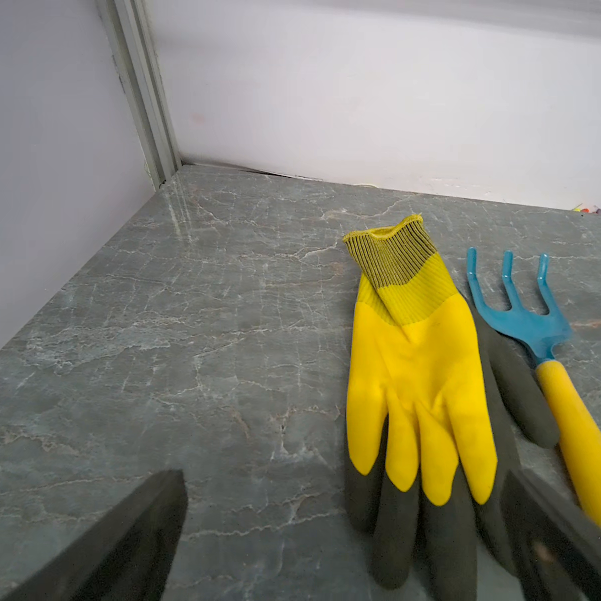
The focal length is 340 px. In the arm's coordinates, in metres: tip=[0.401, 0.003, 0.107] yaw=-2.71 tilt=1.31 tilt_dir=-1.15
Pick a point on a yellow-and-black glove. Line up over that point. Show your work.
Yellow-and-black glove: at (421, 405)
Going straight down, the gripper lands at: (325, 573)
Gap right in the picture ≈ 0.052 m
Gap up in the picture ≈ 0.067 m
Picture right, in the arm's axes = (cos(yaw), sin(yaw)) = (cos(-2.71), sin(-2.71)) = (-0.908, -0.418)
Picture up, in the arm's axes = (-sin(yaw), cos(yaw)) = (0.418, -0.908)
Move = gap right × picture right + gap up × picture up = 0.052 × (-0.908, -0.418) + 0.067 × (0.418, -0.908) = (-0.019, -0.083) m
New position = tip + move = (0.401, 0.003) + (-0.019, -0.083) = (0.382, -0.080) m
Distance to move = √((-0.019)² + (-0.083)²) = 0.085 m
Lined up before the move (within 0.02 m)? 0.085 ≥ 0.02, so no
